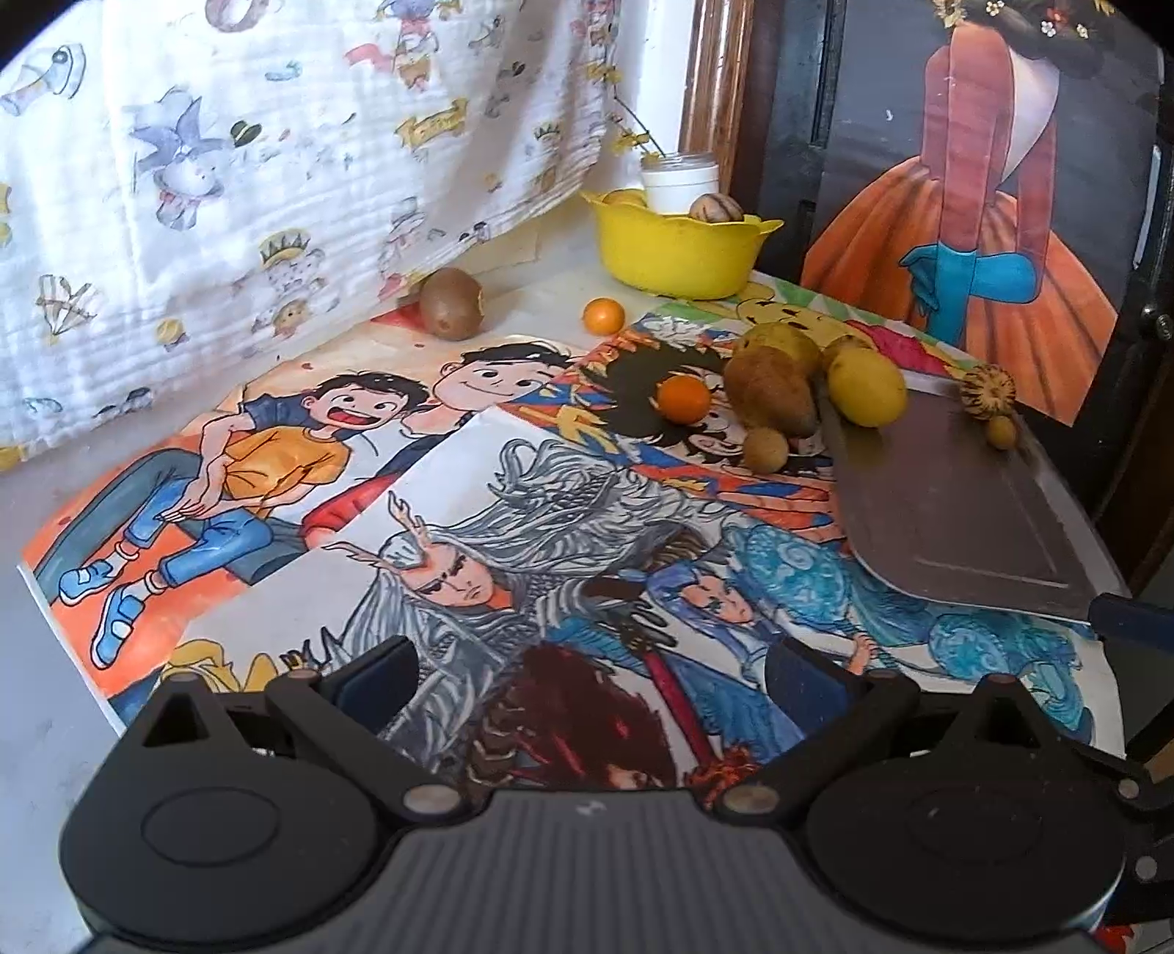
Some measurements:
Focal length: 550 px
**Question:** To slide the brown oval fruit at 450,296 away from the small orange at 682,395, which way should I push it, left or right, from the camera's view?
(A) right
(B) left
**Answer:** (B) left

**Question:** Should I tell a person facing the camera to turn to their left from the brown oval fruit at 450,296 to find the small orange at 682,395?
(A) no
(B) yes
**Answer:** (B) yes

